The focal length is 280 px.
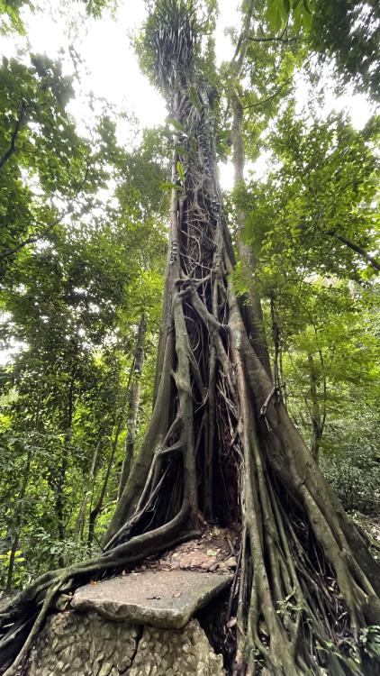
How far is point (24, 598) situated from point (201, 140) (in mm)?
6265

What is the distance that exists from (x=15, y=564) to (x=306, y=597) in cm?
346

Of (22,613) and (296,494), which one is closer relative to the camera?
(22,613)

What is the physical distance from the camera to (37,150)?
2.85m

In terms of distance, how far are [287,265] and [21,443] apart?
2.97 m

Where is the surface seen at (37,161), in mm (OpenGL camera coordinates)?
(-1652, 1906, -2990)

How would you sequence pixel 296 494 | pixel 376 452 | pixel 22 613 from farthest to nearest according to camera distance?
pixel 376 452 → pixel 296 494 → pixel 22 613

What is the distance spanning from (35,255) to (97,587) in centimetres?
367

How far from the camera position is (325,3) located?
5.07 feet

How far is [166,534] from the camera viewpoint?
2.22 meters

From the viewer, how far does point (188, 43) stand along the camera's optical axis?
573 cm

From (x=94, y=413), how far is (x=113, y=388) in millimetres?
410

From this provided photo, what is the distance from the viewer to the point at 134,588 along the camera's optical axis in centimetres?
166

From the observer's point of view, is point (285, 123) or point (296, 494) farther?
point (285, 123)

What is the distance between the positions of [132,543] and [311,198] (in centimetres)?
315

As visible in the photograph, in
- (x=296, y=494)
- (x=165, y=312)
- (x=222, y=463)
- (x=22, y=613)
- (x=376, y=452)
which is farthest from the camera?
(x=376, y=452)

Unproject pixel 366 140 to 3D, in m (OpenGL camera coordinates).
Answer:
(1.60, 1.79, -2.51)

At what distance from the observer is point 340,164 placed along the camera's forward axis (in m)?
2.39

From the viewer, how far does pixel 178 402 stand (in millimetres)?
2979

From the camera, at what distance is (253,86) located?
6012 millimetres

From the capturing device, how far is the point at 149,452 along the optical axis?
106 inches

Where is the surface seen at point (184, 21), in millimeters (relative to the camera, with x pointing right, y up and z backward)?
(-118, 6378, -5566)

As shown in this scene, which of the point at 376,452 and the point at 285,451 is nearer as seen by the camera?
the point at 285,451
